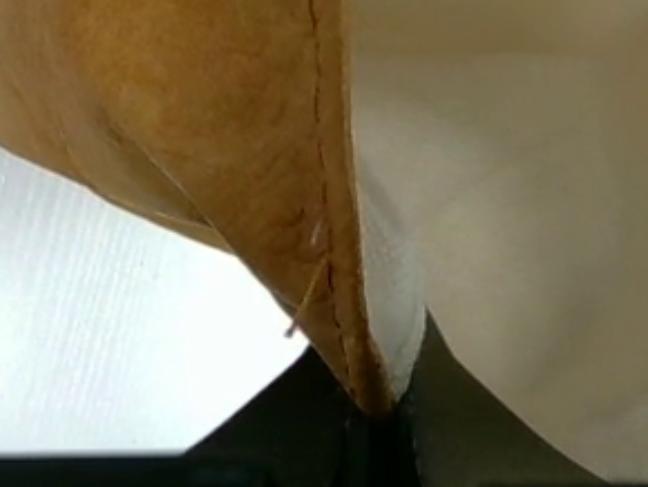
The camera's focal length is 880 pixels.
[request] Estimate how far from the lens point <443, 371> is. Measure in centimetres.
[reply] Approx. 10.6 centimetres.
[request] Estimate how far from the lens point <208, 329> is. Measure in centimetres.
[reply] Approx. 40.1 centimetres.
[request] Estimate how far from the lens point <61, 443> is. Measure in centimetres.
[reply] Approx. 39.0 centimetres.
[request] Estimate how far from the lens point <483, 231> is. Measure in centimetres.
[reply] Approx. 22.4 centimetres.
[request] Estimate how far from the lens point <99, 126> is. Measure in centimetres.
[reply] Approx. 13.0 centimetres.
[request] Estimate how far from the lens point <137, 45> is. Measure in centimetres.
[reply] Approx. 11.3 centimetres.
